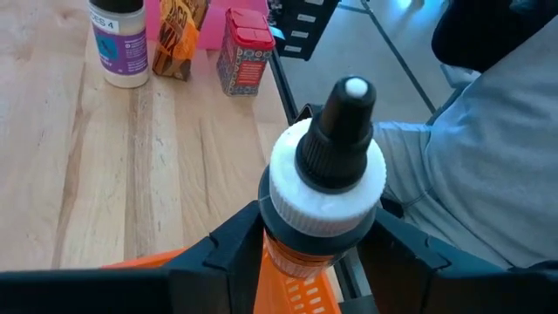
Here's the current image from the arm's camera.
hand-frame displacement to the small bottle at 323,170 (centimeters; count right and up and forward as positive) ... 0.0, 3.0, -3.4
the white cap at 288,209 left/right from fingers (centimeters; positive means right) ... -0.8
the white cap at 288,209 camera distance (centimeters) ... 7.4
